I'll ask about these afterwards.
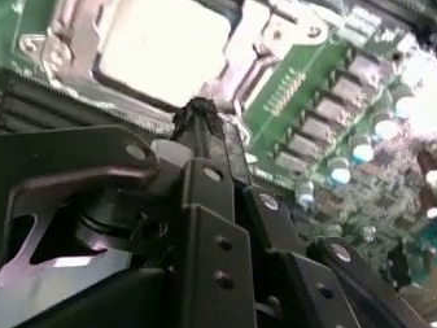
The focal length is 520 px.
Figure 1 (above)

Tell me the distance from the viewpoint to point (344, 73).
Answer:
0.196 m
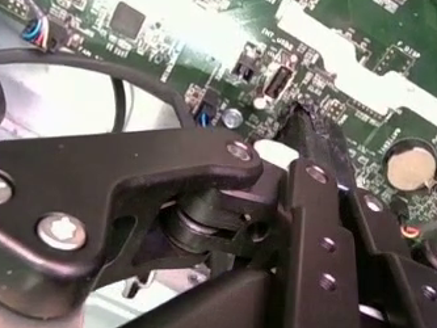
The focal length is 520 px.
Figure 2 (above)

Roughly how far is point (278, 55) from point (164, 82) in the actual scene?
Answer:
0.046 m
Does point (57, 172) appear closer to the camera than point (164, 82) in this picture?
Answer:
Yes
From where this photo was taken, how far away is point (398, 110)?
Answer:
0.199 m
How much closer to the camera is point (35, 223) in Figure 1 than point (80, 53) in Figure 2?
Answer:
0.113 m
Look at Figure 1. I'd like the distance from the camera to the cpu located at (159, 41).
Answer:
0.189 m
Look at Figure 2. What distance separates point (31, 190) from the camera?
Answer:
0.081 m
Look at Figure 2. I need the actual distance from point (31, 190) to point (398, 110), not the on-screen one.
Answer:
0.156 m
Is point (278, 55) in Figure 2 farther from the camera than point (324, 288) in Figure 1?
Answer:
Yes
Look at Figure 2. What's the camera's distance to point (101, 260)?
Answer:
0.076 m
